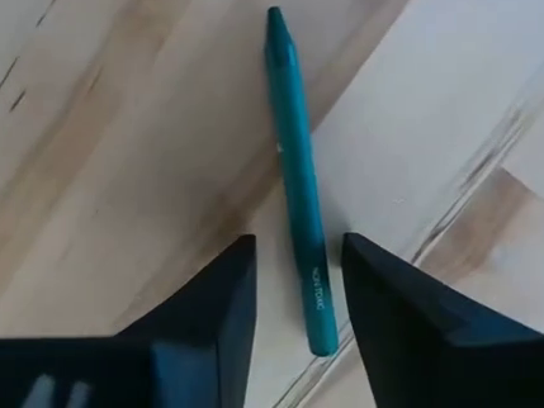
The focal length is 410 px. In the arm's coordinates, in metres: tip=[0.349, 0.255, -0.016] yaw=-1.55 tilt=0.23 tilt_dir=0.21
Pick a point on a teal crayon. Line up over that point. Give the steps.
Teal crayon: pixel (294, 169)
Where the gripper would land: (306, 249)
Error right in the picture ~ -0.004 m
Error up in the picture ~ 0.023 m
Picture right, in the arm's axes = (cos(yaw), sin(yaw)) = (cos(-1.55), sin(-1.55)) = (0.021, -1.000)
Picture up, in the arm's axes = (-sin(yaw), cos(yaw)) = (1.000, 0.021)
Move = error right * picture right + error up * picture up = -0.004 * (0.021, -1.000) + 0.023 * (1.000, 0.021) = (0.023, 0.004) m
New position = tip + move = (0.349, 0.255) + (0.023, 0.004) = (0.372, 0.259) m
Length of the move = sqrt(0.023**2 + 0.004**2) = 0.023 m
Lined up to begin with (within 0.02 m)? 0.023 >= 0.02, so no
